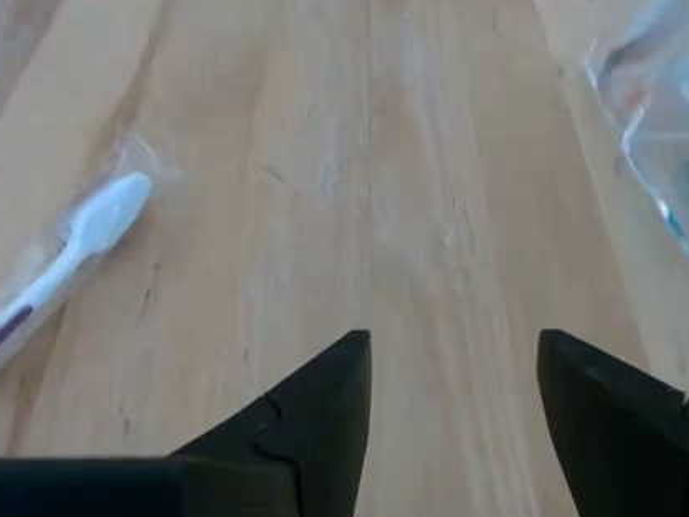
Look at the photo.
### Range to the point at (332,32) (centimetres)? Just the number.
25.9

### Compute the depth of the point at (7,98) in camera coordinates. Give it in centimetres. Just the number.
22.0

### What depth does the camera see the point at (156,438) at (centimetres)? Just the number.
15.0

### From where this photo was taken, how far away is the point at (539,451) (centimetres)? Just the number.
15.1

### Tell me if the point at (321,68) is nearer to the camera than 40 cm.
Yes

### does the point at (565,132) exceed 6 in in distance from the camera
Yes

